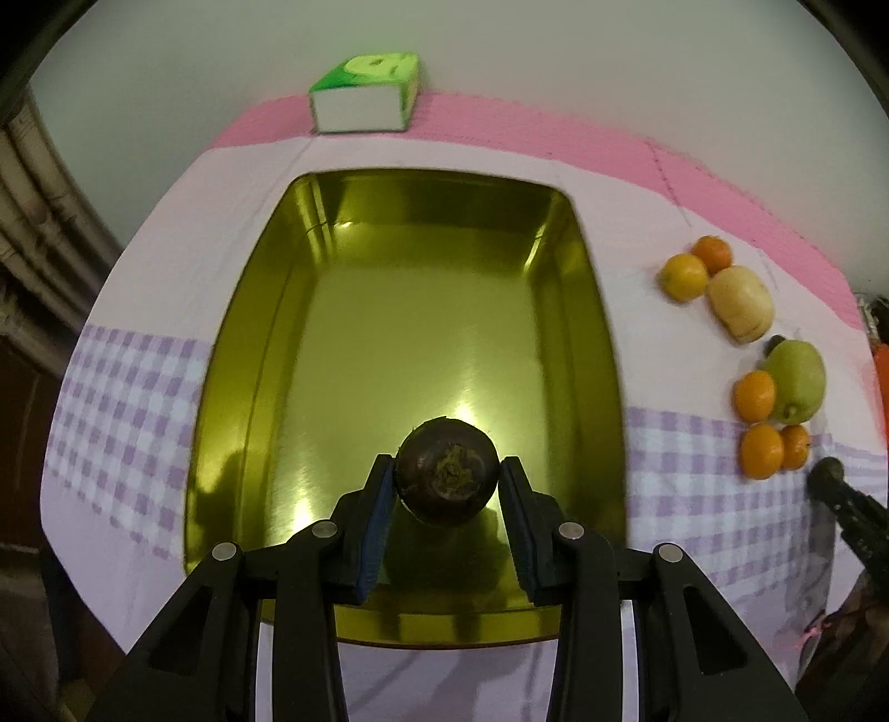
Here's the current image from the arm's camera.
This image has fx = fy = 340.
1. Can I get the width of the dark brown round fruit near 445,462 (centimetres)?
Somewhere near 3.7 centimetres.
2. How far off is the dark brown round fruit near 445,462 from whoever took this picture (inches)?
4.2 inches.
